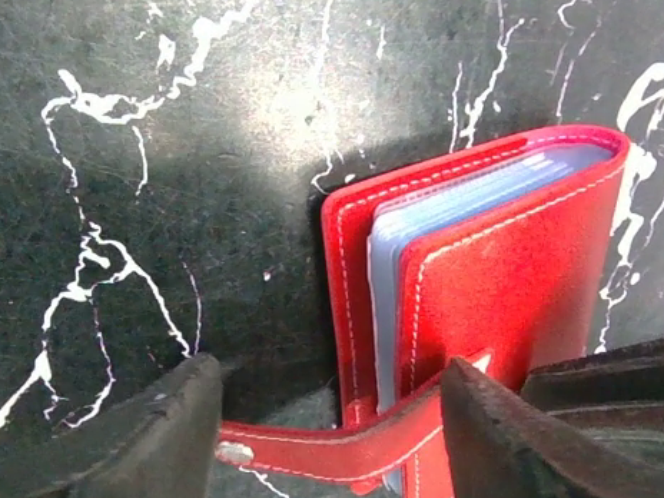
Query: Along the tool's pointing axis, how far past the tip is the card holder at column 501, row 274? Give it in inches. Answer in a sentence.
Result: Measured along the approach axis, the fingertips are short of the card holder at column 501, row 274 by 0.5 in.
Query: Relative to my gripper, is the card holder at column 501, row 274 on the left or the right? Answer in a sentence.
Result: To grasp the card holder at column 501, row 274, the jaws have to slide right.
